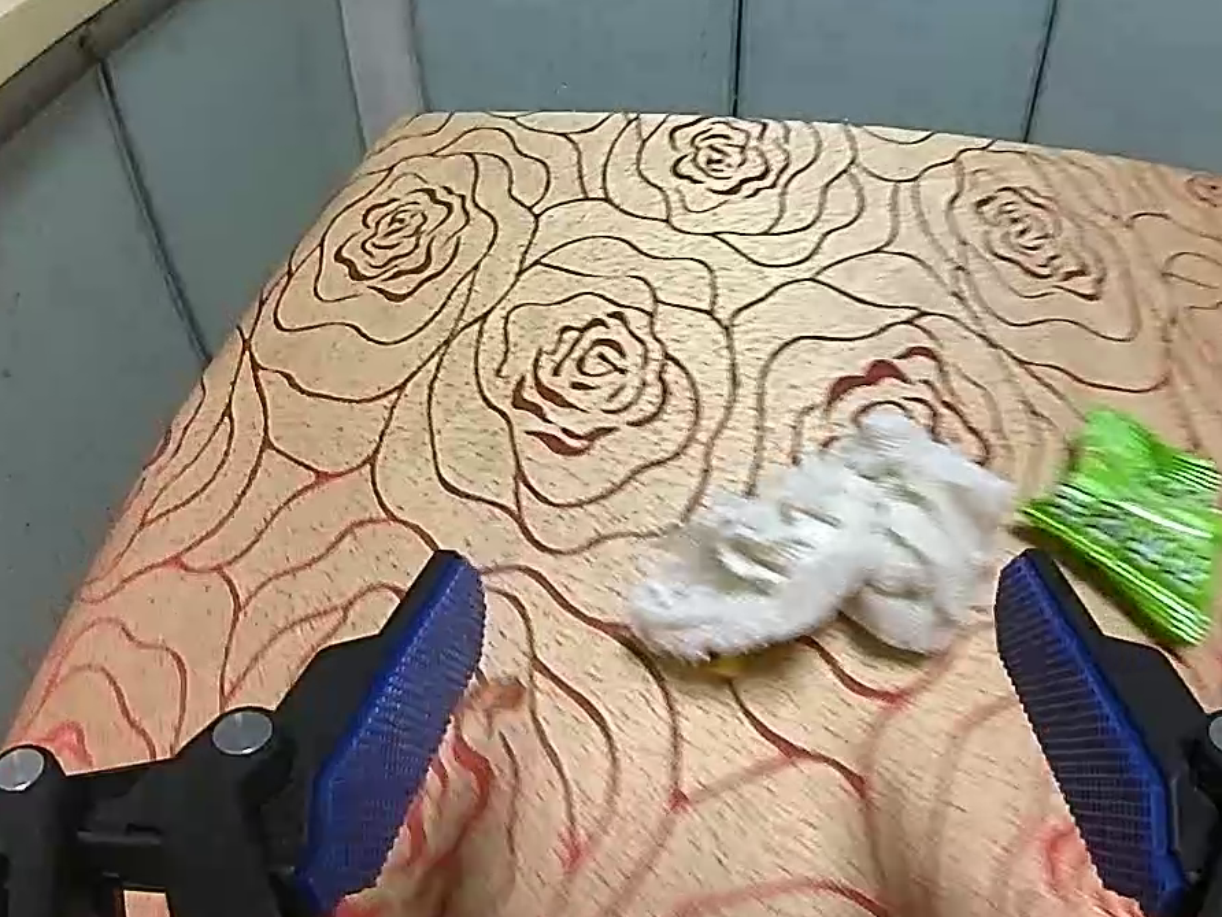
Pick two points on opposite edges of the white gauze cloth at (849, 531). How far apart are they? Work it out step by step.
Real span ≈ 7.8 cm
Opposite edges: (666, 536), (1000, 527)
Apparent span = sqrt((1000 - 666)^2 + (536 - 527)^2) = 334 px
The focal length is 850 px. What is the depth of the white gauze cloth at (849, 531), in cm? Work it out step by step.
Depth = focal length * real span / apparent span = 850 * 7.8 / 334 = 19.9 cm
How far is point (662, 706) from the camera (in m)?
0.184
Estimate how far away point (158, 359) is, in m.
0.497
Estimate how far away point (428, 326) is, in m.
0.282
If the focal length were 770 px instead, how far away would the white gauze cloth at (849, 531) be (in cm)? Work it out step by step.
Depth = focal length * real span / apparent span = 770 * 7.8 / 334 = 18.0 cm
